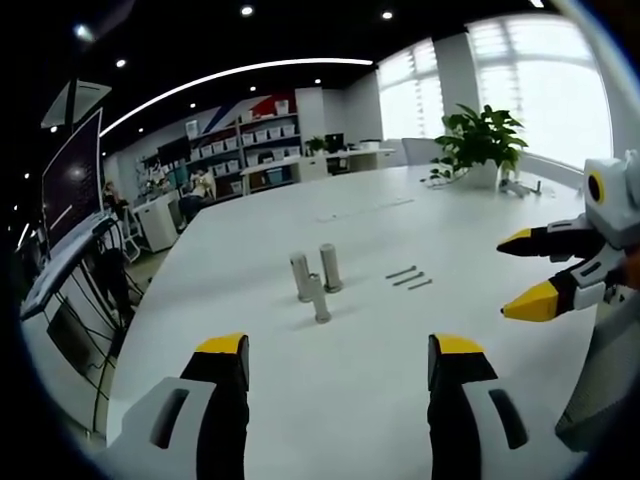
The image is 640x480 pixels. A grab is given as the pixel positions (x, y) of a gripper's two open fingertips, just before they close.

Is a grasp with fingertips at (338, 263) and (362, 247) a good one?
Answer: No

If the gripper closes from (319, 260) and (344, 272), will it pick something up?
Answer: Yes

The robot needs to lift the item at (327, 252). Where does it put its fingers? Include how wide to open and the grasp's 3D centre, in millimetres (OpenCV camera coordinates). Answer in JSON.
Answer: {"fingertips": [[314, 269], [345, 265]], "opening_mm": 41, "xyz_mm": [-4, 29, 281]}

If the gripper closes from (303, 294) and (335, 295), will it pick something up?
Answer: Yes

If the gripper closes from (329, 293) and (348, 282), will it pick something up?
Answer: No

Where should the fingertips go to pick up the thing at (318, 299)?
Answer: [[303, 301], [334, 295]]

